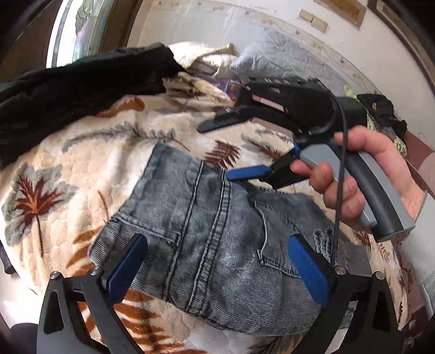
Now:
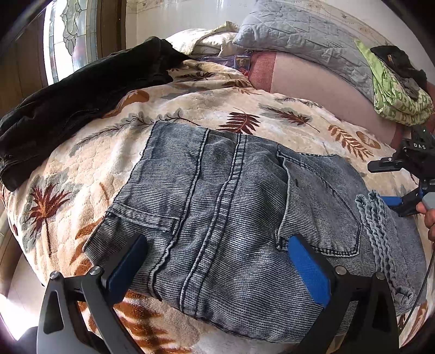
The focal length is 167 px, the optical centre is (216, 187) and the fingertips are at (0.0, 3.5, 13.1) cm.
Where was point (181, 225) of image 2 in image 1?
[182, 240]
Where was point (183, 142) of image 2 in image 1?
[181, 169]
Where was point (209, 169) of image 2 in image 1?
[203, 197]
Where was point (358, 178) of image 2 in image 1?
[319, 214]
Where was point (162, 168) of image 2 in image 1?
[164, 189]
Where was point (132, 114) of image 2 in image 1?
[128, 123]
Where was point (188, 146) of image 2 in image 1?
[186, 174]
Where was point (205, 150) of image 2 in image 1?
[201, 181]
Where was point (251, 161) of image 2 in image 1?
[237, 197]
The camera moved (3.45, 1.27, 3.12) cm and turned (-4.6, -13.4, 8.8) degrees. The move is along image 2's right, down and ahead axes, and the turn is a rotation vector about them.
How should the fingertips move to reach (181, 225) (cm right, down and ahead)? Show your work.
Same point in image 1: (182, 240)
Lens distortion: small
With the camera's turn undone = (182, 240) rotated by (4.6, 13.4, -8.8) degrees = (229, 226)
Shift in x = 229 - 181 = 48 px
Pixels from centre = 229 - 216 = 13 px
Depth = (focal length * move right - pixels from centre * move ahead) / shift = (167 * 3.45 - 13 * 3.12) / 48 = (576.15 - 40.56) / 48 = 535.59 / 48 = 11.2 cm
Right of the camera ≈ -2.4 cm
Down from the camera ≈ 2.7 cm
From the fingertips = (right, down, depth) - fingertips = (-2.4, 2.7, 11.2) - (0.0, 3.5, 13.1) = (-2.4, -0.8, -1.9) cm
If I closed now, would that point be between the fingertips? maybe
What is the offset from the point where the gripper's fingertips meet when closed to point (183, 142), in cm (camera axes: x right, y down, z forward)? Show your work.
Same point in image 1: (181, 169)
Lens distortion: small
With the camera's turn undone = (181, 169) rotated by (4.6, 13.4, -8.8) degrees = (217, 158)
Shift in x = 217 - 183 = 34 px
Pixels from centre = 217 - 216 = 1 px
Depth = (focal length * move right - pixels from centre * move ahead) / shift = (167 * 3.45 - 1 * 3.12) / 34 = (576.15 - 3.12) / 34 = 573.03 / 34 = 16.9 cm
Right of the camera ≈ -3.5 cm
Down from the camera ≈ -4.7 cm
From the fingertips = (right, down, depth) - fingertips = (-3.5, -4.7, 16.9) - (0.0, 3.5, 13.1) = (-3.5, -8.2, 3.8) cm
If I closed now, would that point be between the fingertips? no
